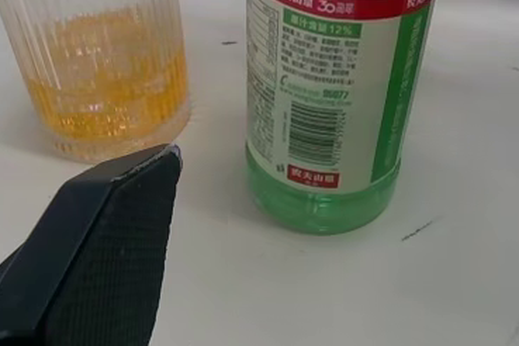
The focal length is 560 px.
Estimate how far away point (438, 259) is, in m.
0.204
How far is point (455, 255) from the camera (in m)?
0.206
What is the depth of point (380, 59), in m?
0.169
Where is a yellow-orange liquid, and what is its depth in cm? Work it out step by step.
Location: (109, 68)
Endpoints: (28, 89), (184, 65)
Size in the image = sqrt((184 - 28)^2 + (89 - 65)^2) = 158 px
True size: about 6.4 cm
Distance from the camera = focal length * true size / size in the image = 560 * 6.4 / 158 = 22.7 cm
